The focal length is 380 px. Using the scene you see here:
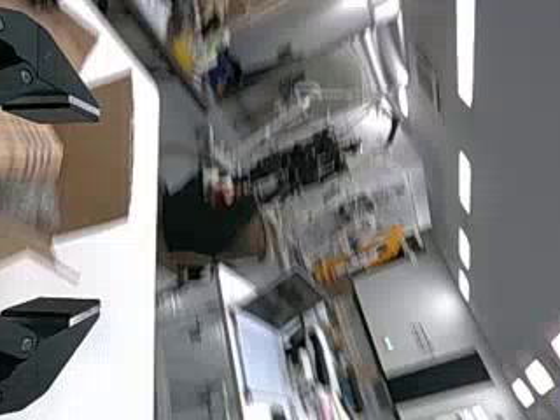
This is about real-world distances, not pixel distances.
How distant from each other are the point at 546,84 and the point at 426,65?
2447 mm

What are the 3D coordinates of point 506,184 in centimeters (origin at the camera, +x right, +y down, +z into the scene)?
(253.4, -28.6, 434.7)

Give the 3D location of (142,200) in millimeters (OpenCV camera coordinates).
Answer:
(-256, -18, 695)

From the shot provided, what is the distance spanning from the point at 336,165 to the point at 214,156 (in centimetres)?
112.3

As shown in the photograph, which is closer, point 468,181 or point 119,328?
point 119,328

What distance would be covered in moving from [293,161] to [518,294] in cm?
425.2

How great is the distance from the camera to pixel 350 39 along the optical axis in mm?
4679

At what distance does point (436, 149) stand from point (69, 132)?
6.647m

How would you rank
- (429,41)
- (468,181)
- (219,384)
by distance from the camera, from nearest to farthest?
1. (219,384)
2. (429,41)
3. (468,181)

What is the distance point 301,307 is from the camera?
4.412 ft

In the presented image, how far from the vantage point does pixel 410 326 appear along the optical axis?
900.0 centimetres

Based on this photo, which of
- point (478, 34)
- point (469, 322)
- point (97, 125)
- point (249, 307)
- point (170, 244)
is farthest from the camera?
point (469, 322)

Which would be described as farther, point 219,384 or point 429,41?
point 429,41

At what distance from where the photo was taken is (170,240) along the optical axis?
4.930 ft

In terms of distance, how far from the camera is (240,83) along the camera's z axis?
188.08 inches

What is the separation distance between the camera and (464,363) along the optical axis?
8.544 metres

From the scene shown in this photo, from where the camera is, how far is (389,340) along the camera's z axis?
9.034m

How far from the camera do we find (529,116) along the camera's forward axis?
330.9cm

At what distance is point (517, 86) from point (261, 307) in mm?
3224

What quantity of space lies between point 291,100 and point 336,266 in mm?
3491

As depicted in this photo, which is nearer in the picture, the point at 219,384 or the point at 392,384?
the point at 219,384

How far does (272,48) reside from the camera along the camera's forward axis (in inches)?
200.45

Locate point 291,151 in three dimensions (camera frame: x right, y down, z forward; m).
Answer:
(0.091, -0.491, 3.188)
